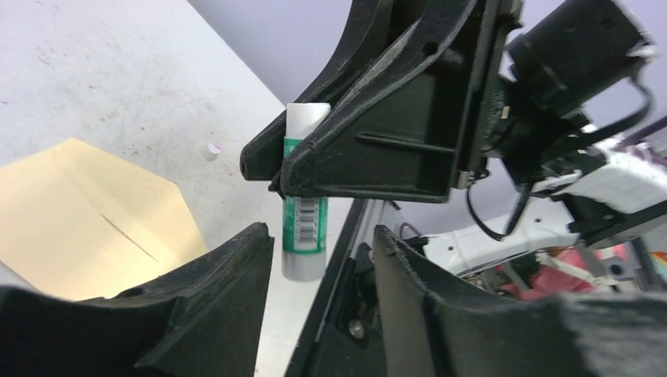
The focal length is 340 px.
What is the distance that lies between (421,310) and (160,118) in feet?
1.634

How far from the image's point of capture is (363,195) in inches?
5.54

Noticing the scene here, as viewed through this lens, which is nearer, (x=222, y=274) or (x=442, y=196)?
(x=222, y=274)

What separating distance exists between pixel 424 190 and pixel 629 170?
0.295 meters

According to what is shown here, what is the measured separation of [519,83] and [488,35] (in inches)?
3.23

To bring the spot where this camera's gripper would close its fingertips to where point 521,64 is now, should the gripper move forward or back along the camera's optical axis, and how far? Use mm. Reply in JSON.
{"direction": "forward", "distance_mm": 58}

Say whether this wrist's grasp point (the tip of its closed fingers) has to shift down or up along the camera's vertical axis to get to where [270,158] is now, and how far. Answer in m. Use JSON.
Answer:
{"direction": "up", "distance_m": 0.031}

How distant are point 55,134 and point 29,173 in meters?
0.055

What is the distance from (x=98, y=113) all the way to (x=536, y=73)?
0.457m

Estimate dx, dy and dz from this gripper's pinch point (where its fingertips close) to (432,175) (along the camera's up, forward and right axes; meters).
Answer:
(0.025, 0.008, 0.051)

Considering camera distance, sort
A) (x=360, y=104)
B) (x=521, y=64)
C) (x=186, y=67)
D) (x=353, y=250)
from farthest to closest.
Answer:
(x=353, y=250) → (x=186, y=67) → (x=521, y=64) → (x=360, y=104)

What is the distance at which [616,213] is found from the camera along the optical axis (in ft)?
1.331

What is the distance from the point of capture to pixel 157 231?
389 millimetres

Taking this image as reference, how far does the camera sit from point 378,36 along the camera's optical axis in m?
0.172

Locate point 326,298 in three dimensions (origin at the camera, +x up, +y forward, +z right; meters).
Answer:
(-0.166, 0.535, -0.009)

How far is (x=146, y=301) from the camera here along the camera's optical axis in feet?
0.208

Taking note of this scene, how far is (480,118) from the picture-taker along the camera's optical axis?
0.521ft

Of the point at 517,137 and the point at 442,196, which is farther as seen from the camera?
the point at 517,137

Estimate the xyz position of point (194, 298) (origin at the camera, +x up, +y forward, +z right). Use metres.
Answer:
(-0.022, 0.070, -0.028)

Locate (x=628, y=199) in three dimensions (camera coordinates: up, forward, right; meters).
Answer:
(-0.007, 0.366, 0.322)

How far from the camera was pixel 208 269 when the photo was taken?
0.300 feet

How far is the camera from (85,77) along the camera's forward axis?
1.378 feet

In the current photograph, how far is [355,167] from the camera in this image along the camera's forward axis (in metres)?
0.137

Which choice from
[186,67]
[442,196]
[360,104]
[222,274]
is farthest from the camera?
[186,67]

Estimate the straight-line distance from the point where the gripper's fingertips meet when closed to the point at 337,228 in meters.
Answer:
0.498

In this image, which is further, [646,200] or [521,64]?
[646,200]

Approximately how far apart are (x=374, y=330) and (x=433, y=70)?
0.507 metres
